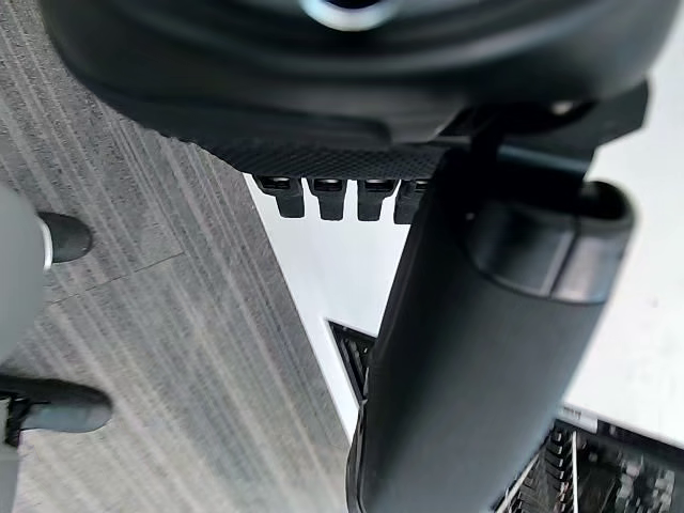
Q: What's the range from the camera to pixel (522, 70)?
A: Its depth is about 4.0 cm.
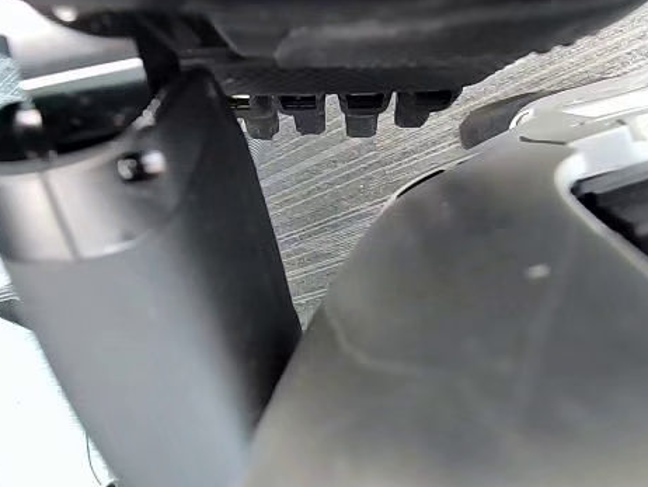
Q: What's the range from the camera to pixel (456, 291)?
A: Its depth is about 7.2 cm.
